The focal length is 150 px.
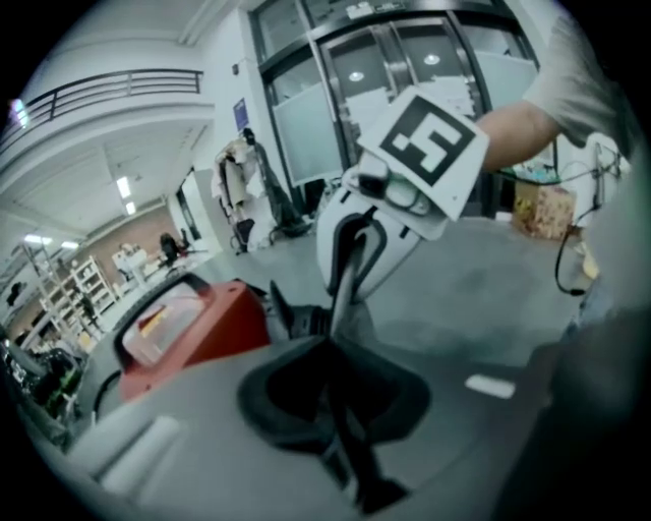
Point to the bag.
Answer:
(346, 306)

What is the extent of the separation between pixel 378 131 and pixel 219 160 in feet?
8.658

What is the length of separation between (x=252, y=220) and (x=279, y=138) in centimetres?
126.9

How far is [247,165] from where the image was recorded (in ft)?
5.892

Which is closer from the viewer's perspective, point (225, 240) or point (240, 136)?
point (240, 136)

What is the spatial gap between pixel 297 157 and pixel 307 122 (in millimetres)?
506

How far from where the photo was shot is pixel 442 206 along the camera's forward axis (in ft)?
0.288

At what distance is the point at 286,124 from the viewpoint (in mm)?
1723

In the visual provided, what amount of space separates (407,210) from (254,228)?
6.658 feet

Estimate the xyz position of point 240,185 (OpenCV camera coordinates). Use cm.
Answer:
(-122.3, -106.2, 185.7)

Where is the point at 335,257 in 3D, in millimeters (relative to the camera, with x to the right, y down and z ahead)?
(8, -3, 151)

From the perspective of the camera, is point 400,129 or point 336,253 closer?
point 400,129

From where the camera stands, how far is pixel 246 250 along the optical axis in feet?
6.162

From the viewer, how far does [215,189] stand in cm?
198.1

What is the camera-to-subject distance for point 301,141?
1.802 metres

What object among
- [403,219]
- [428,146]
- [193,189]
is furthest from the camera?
[193,189]

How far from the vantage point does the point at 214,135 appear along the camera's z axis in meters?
1.903

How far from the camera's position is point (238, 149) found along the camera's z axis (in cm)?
155.7
